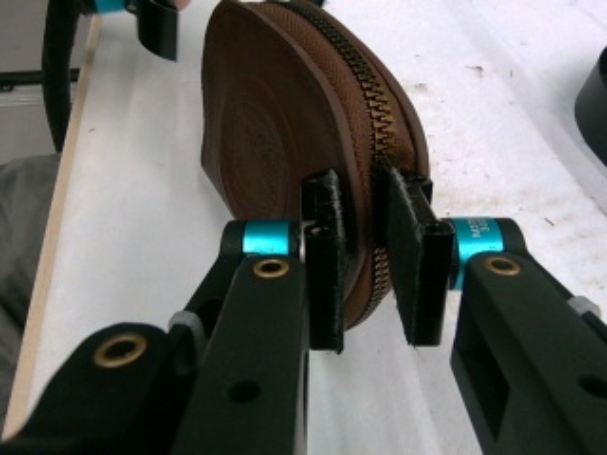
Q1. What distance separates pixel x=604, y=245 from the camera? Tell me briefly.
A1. Approximately 18.5 centimeters.

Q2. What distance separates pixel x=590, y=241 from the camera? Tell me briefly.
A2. Approximately 18.7 centimeters.

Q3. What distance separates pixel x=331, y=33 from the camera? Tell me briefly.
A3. Approximately 12.6 centimeters.

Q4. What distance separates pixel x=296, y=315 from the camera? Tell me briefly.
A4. Approximately 6.2 centimeters.

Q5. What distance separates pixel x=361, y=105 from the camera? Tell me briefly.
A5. Approximately 11.4 centimeters.

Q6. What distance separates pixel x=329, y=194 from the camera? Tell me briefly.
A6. Approximately 9.8 centimeters.

